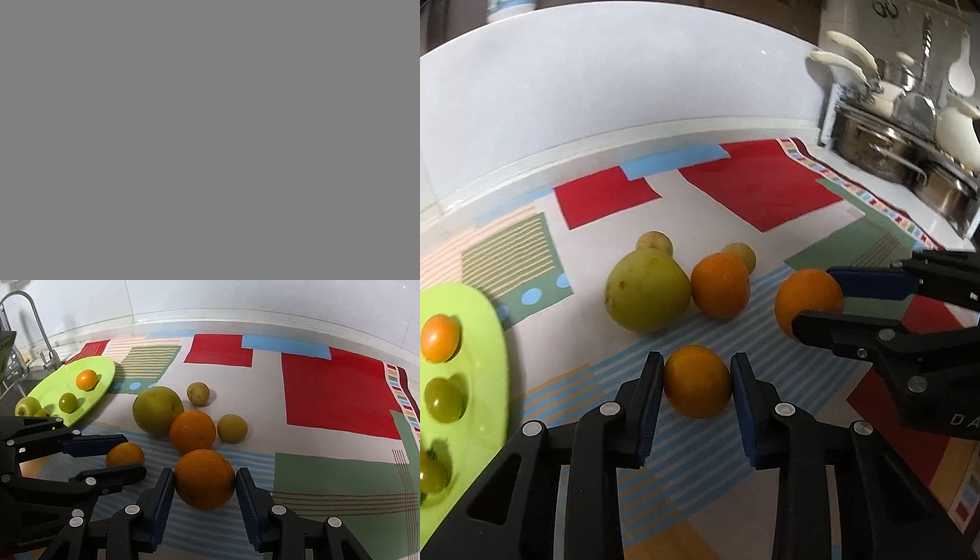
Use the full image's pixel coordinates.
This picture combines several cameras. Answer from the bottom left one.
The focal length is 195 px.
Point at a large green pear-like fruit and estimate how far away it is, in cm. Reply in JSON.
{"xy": [157, 410], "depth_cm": 17.0}
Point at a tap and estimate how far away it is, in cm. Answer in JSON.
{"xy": [56, 360], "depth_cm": 37.6}
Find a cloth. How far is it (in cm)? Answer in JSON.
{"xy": [338, 392], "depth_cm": 22.1}
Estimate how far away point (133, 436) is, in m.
0.201
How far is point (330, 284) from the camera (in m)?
0.219
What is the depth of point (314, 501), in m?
0.135
